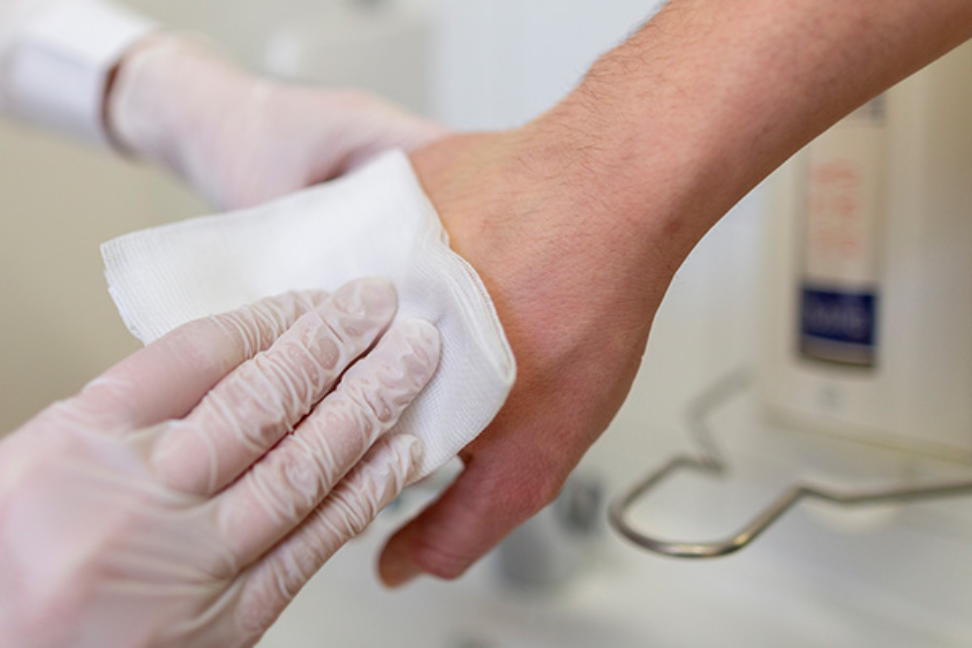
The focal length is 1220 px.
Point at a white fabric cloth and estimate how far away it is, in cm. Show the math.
Position in the image: (326, 261)
Edges: (109, 242), (504, 336)
Span in pixels = √((504 - 109)² + (336 - 242)²) = 406 px
True span ≈ 9.8 cm
Distance from the camera = focal length · true span / span in pixels = 1220 · 9.8 / 406 = 29.4 cm
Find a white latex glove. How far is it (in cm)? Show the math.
Position in the image: (247, 123)
Edges: (107, 101), (444, 133)
Span in pixels = √((444 - 107)² + (133 - 101)²) = 339 px
True span ≈ 11.8 cm
Distance from the camera = focal length · true span / span in pixels = 1220 · 11.8 / 339 = 42.5 cm
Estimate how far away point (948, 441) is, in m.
0.357
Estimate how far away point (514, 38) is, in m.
0.476
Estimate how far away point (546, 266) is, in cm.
28.7
